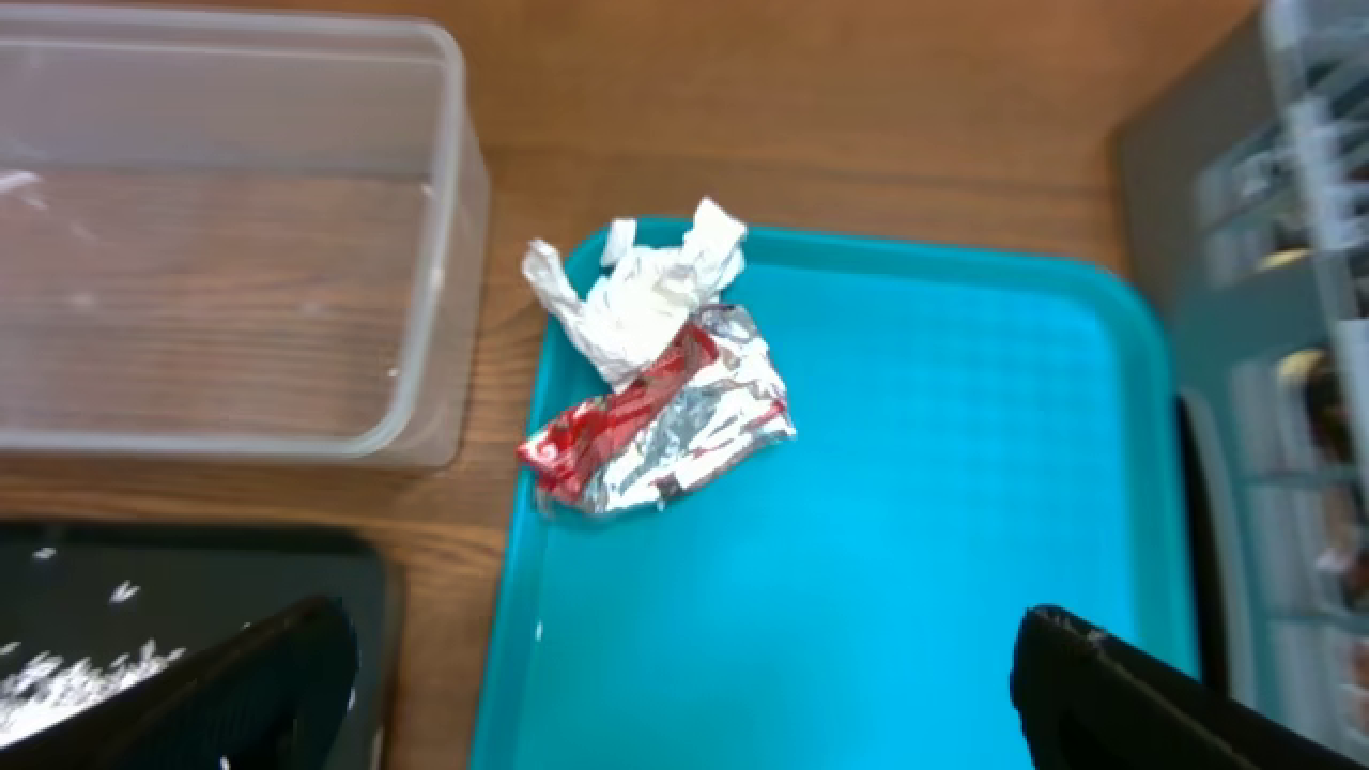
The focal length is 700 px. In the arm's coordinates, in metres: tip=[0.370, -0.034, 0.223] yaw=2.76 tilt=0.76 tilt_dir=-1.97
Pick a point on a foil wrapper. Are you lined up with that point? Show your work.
Foil wrapper: pixel (649, 439)
Going straight down, the gripper lands at: (673, 612)
Offset right in the picture: about -0.012 m
Offset up in the picture: about 0.071 m
Picture right, in the arm's axes = (cos(yaw), sin(yaw)) = (cos(2.76), sin(2.76)) = (-0.928, 0.372)
Picture up, in the arm's axes = (-sin(yaw), cos(yaw)) = (-0.372, -0.928)
Move = offset right * picture right + offset up * picture up = -0.012 * (-0.928, 0.372) + 0.071 * (-0.372, -0.928) = (-0.015, -0.070) m
New position = tip + move = (0.370, -0.034) + (-0.015, -0.070) = (0.355, -0.104) m
Distance to move = sqrt((-0.015)^2 + (-0.070)^2) = 0.072 m
Lined up (within 0.02 m)? 0.072 >= 0.02, so no
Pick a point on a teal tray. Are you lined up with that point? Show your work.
Teal tray: pixel (762, 629)
Going straight down, the gripper lands at: (673, 612)
Offset right in the picture: about 0.040 m
Offset up in the picture: about -0.006 m
Picture right, in the arm's axes = (cos(yaw), sin(yaw)) = (cos(2.76), sin(2.76)) = (-0.928, 0.372)
Picture up, in the arm's axes = (-sin(yaw), cos(yaw)) = (-0.372, -0.928)
Move = offset right * picture right + offset up * picture up = 0.040 * (-0.928, 0.372) + (-0.006) * (-0.372, -0.928) = (-0.035, 0.020) m
New position = tip + move = (0.370, -0.034) + (-0.035, 0.020) = (0.335, -0.014) m
Distance to move = sqrt((-0.035)^2 + 0.020^2) = 0.040 m
Lined up (within 0.02 m)? 0.040 >= 0.02, so no
